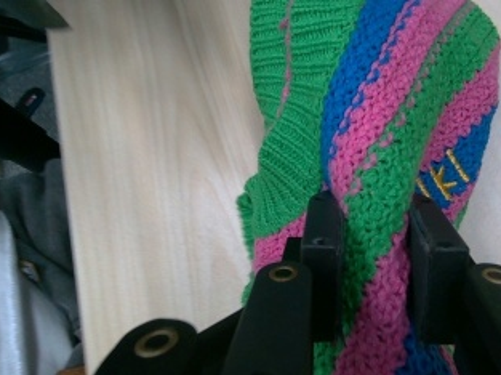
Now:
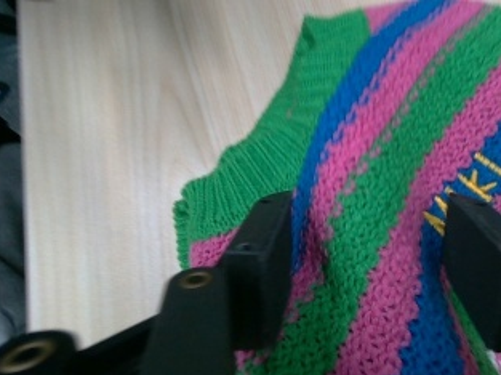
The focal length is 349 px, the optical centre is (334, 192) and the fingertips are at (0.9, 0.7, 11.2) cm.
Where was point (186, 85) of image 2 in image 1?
[200, 99]
